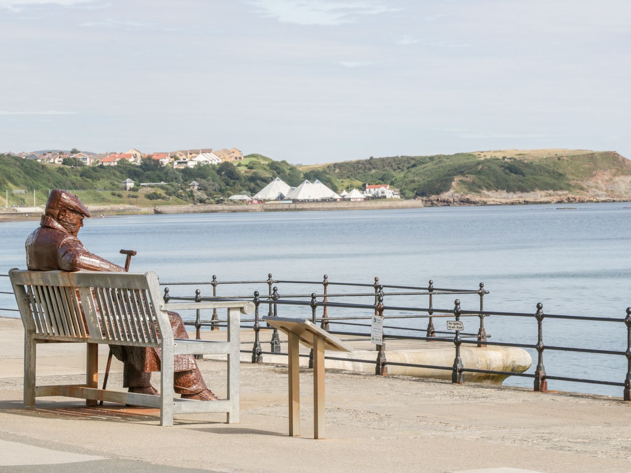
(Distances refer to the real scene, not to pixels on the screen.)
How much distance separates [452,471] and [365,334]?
722 inches

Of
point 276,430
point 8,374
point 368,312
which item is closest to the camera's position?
point 276,430

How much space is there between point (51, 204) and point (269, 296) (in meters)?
13.9

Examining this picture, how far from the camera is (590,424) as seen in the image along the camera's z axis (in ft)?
56.1

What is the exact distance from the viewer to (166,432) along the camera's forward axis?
583 inches

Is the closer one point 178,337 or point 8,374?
point 178,337

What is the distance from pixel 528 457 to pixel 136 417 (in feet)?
14.6

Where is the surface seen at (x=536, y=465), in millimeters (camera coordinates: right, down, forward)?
(1628, 1685, 12888)

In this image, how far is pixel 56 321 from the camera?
16.9m

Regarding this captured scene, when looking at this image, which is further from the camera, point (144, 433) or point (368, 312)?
point (368, 312)

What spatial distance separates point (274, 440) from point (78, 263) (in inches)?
111

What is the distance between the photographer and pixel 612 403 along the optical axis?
65.5ft

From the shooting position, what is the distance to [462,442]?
14649 mm

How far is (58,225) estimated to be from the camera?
650 inches

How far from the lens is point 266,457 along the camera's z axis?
13.1m

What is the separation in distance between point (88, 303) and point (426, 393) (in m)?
5.95

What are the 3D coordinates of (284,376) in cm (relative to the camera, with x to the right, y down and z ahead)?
(-42, 187, 2344)

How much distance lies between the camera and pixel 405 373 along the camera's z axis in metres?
31.5

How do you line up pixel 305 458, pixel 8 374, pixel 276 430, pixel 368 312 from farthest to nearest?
pixel 368 312, pixel 8 374, pixel 276 430, pixel 305 458

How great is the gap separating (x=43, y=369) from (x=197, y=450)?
37.5ft

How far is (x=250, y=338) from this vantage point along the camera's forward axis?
35323mm

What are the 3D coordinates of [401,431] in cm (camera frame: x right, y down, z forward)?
(77, 176, 1583)
